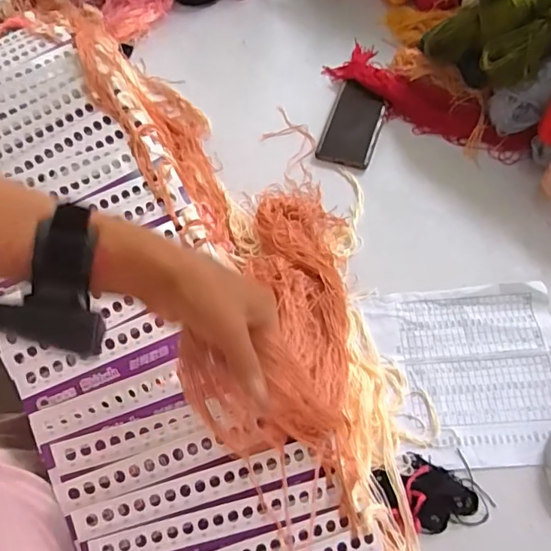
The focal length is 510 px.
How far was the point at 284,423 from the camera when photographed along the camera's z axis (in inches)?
17.40

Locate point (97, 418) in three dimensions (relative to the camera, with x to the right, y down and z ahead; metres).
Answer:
(-0.168, 0.135, 0.468)

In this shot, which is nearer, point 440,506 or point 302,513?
point 302,513

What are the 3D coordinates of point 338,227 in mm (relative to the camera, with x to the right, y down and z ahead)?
(82, -62, 665)

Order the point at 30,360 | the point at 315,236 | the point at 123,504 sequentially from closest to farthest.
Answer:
the point at 123,504, the point at 30,360, the point at 315,236

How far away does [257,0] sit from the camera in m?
0.880

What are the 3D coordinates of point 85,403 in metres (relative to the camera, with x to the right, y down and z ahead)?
(-0.180, 0.122, 0.470)

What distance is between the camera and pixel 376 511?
0.467 meters

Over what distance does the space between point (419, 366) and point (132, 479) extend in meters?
0.336

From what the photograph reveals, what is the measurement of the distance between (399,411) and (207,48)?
64.6cm

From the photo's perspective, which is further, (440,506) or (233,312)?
(440,506)

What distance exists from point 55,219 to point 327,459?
31.7 centimetres

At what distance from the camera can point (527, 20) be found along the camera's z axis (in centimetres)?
64.7

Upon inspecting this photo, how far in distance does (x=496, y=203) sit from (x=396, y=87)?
0.217 m

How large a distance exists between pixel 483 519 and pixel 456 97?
1.784ft

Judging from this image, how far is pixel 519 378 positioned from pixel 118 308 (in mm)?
451

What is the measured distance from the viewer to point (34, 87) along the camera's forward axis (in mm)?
612

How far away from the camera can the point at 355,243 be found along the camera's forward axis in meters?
0.661

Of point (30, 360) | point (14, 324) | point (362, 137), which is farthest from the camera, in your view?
point (362, 137)

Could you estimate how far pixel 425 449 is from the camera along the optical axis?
544 mm

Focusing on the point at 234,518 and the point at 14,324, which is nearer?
the point at 14,324

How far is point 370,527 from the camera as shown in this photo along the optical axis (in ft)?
1.512

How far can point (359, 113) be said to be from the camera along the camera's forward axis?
743 mm
